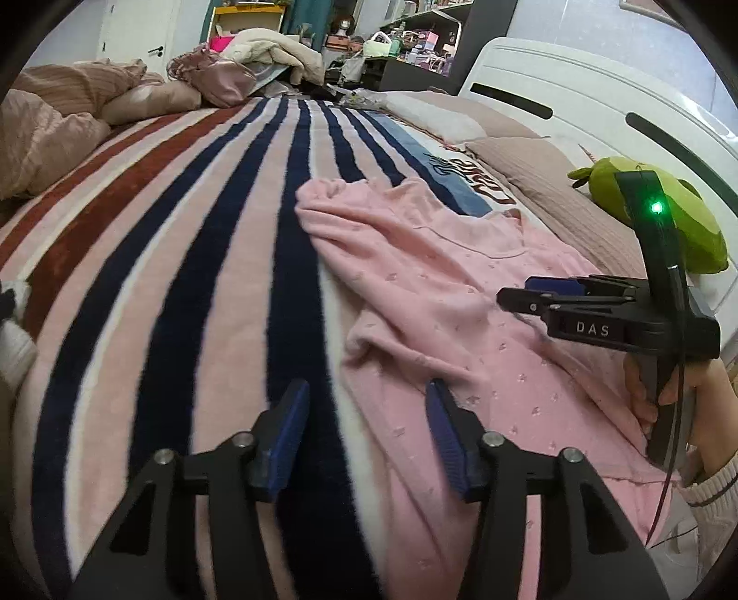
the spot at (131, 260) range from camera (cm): 15.0
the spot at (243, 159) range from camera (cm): 31.7
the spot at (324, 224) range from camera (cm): 18.9
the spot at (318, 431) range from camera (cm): 11.4
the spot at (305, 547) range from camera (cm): 7.8
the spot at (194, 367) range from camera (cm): 11.7
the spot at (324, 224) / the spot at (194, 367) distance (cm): 12.6
